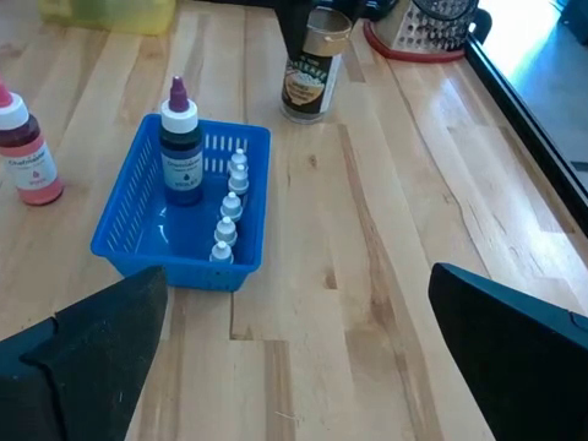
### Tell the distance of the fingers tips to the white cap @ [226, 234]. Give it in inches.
About 7.6 inches.

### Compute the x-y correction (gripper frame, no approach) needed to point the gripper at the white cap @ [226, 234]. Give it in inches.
Left: 1.7 inches; down: 2.3 inches.

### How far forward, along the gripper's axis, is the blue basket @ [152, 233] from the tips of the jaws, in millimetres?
About 220 millimetres.

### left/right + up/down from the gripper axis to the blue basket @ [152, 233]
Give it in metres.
Left: 0.112 metres; down: 0.075 metres.

